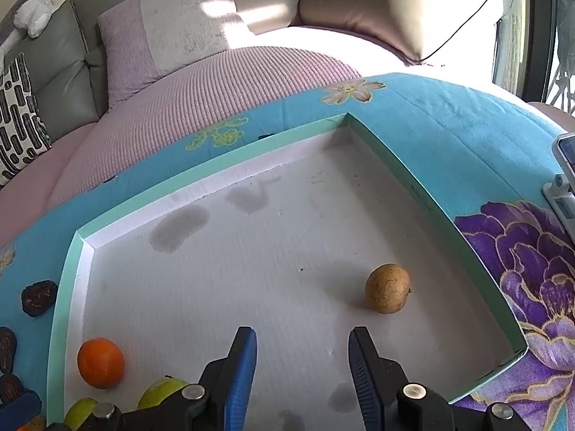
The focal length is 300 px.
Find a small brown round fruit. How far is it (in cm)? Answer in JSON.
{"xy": [387, 289], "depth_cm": 14.9}
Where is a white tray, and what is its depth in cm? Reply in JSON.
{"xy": [269, 237], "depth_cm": 21.7}
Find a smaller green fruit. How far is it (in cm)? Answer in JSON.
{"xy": [80, 411], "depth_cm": 12.9}
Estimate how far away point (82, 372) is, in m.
0.154
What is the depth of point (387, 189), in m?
0.214
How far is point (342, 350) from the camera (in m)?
0.159
